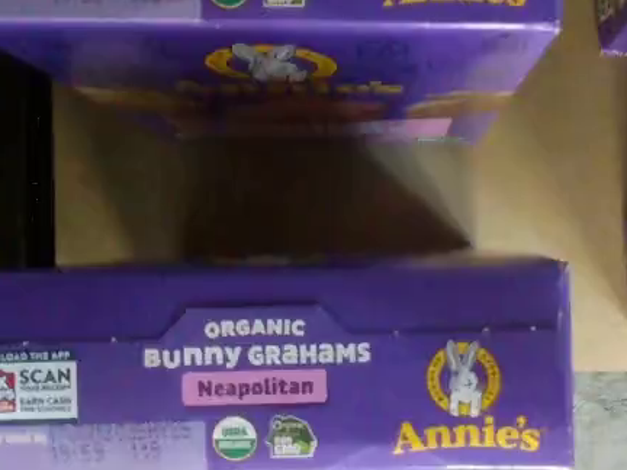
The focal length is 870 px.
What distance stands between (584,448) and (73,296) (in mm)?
328

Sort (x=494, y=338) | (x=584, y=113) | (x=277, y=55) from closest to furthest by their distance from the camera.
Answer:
(x=494, y=338) < (x=277, y=55) < (x=584, y=113)

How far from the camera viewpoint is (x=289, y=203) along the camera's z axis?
15.54 inches

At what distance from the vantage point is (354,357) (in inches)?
7.44

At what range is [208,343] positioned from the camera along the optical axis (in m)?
0.192

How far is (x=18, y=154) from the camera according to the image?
35.8cm

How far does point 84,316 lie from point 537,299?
0.323ft

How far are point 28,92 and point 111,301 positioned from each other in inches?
8.26

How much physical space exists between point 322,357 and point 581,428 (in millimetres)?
298

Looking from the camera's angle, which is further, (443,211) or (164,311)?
(443,211)

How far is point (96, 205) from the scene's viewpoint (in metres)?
0.403

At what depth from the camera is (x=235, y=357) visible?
19.1 cm

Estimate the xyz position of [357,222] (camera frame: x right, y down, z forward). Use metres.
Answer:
(0.020, -0.006, 0.392)

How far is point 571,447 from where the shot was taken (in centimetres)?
18.6

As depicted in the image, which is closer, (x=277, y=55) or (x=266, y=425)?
(x=266, y=425)

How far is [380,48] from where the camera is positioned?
0.209 m

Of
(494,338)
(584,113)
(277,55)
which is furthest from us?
(584,113)

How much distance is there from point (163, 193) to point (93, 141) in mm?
40

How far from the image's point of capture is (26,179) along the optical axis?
36.4 cm

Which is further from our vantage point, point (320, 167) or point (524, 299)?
point (320, 167)

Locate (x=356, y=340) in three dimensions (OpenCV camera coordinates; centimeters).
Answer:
(0.9, 2.3, 18.9)

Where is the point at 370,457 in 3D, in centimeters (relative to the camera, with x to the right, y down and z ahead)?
(1.2, 4.8, 18.9)

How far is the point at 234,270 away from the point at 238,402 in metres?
0.029
